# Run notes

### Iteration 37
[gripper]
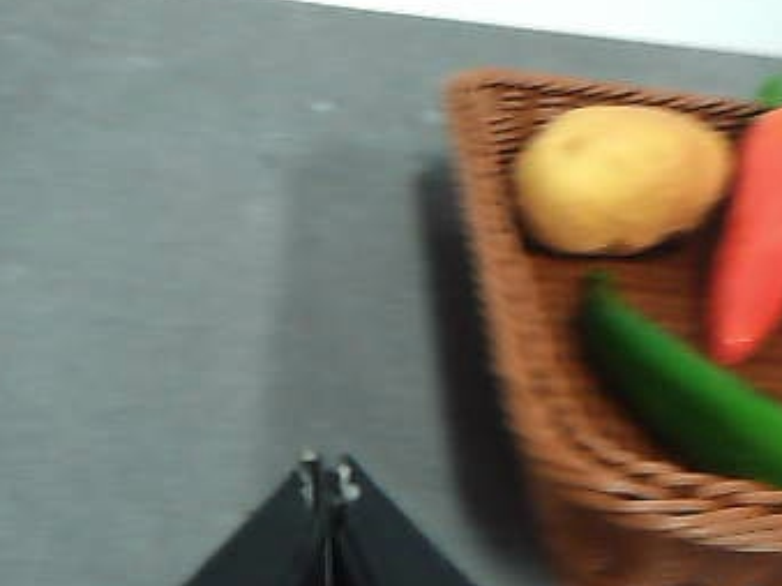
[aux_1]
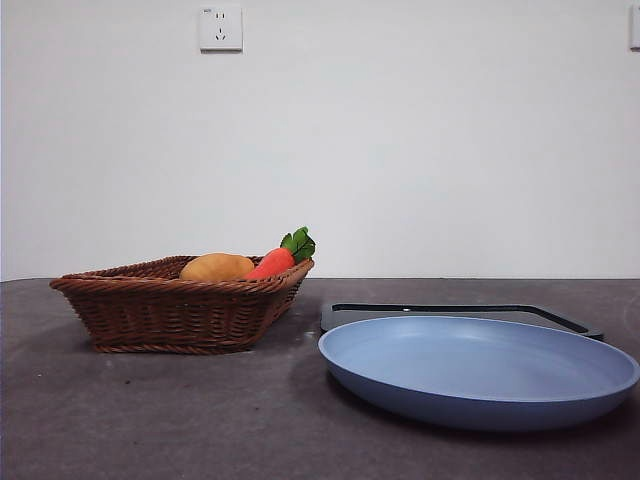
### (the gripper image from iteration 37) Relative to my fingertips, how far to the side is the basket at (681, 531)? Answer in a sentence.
The lateral offset of the basket at (681, 531) from the gripper fingertips is 7.9 centimeters to the right.


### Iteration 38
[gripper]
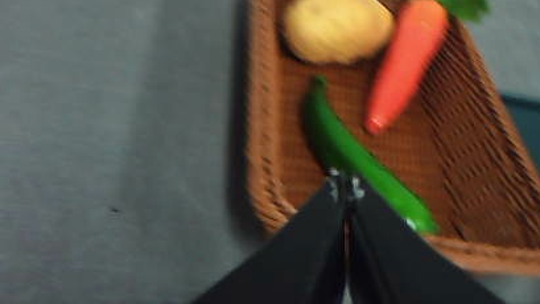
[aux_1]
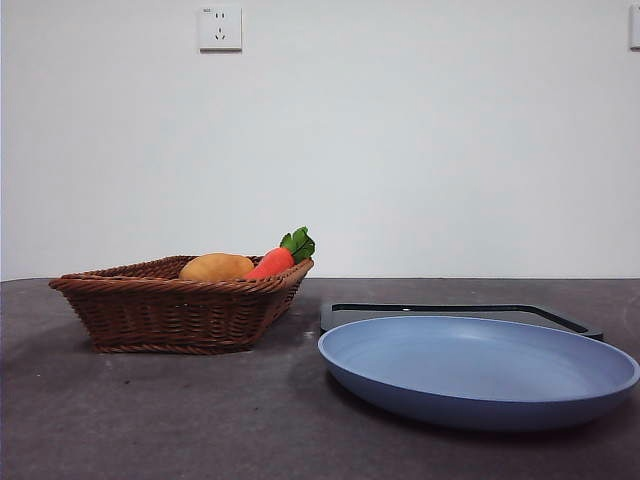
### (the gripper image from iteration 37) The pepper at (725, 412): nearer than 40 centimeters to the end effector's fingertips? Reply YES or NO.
YES

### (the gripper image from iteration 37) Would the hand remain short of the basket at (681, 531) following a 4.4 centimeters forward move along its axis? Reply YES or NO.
YES

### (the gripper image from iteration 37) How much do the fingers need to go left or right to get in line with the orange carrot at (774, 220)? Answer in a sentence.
In the left-right direction, the orange carrot at (774, 220) is displaced from the claw by 17.4 centimeters to the right.

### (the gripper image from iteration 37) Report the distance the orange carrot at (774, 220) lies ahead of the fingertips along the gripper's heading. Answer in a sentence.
Projected onto the approach axis, the distance from the fingertips to the orange carrot at (774, 220) comes to 27.8 centimeters.

